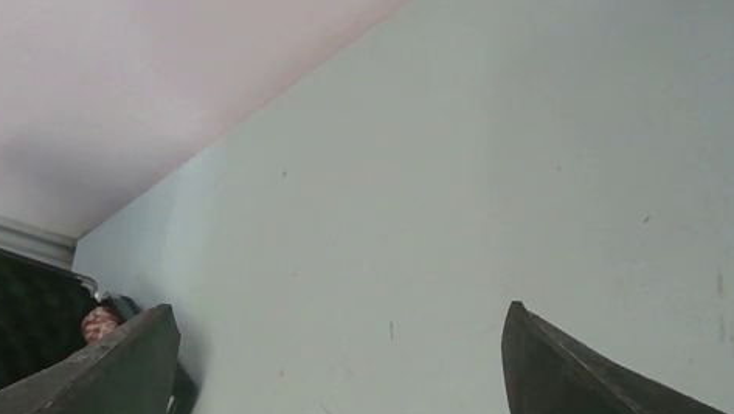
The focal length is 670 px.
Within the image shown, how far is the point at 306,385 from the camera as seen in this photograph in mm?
417

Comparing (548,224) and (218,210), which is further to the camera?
(218,210)

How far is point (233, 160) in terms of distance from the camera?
61.2 centimetres

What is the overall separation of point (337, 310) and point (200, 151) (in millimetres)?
323

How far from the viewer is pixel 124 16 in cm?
51.9

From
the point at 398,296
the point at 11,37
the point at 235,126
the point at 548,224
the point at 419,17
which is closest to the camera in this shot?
the point at 548,224

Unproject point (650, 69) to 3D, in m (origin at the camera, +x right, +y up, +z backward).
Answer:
(0.127, 0.062, -0.308)

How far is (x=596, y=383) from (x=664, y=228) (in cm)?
19.9

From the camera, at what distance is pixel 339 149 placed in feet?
1.585

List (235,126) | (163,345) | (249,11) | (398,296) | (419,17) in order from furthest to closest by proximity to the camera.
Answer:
(235,126), (249,11), (419,17), (398,296), (163,345)

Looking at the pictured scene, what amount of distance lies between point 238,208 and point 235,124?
102 mm

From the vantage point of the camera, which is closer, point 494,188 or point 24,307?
point 494,188

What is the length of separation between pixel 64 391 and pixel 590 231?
10.01 inches

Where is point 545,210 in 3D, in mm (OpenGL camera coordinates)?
(85, -2, -325)

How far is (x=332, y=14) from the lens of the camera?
1.649 feet

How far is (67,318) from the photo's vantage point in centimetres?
65.8

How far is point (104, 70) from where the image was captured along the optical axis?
579 millimetres

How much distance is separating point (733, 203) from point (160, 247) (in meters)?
0.543

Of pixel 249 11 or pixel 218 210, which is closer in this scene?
pixel 249 11

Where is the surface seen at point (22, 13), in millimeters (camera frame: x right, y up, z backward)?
(-270, 151, -521)

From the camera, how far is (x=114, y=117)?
644mm

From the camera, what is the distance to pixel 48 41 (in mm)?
550

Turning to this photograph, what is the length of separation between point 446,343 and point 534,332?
22.1cm
